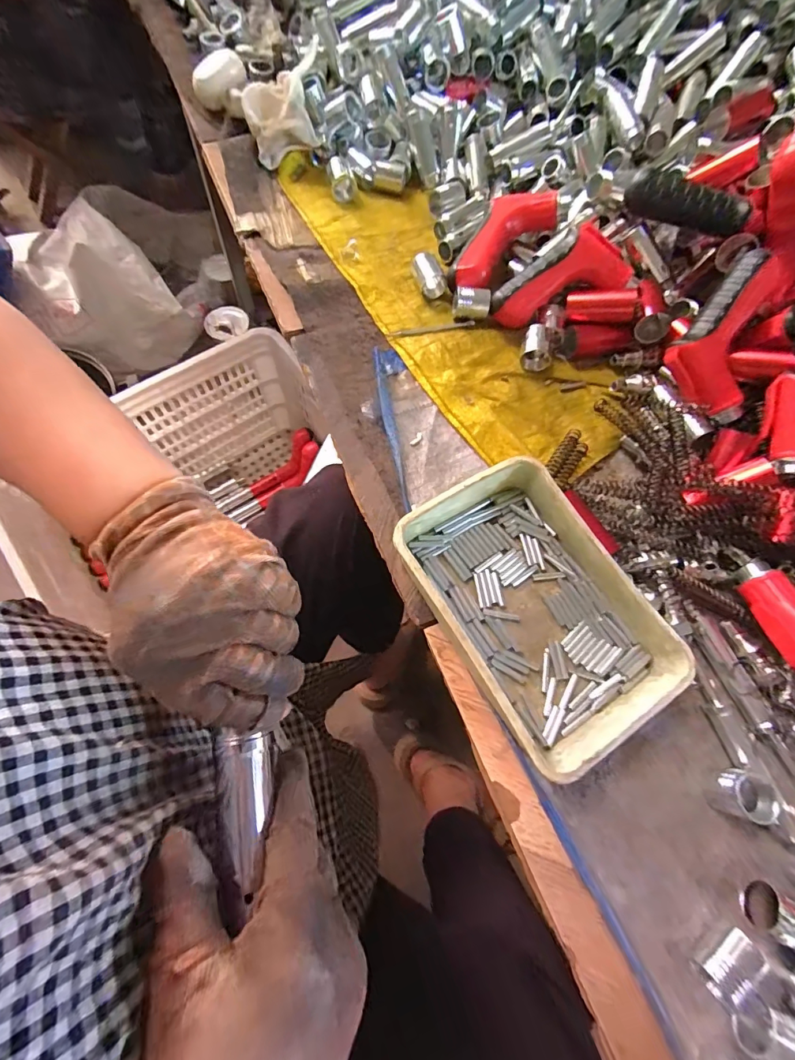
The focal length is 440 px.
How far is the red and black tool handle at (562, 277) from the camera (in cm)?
42.8
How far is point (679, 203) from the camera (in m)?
0.381
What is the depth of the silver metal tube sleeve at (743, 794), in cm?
29.9
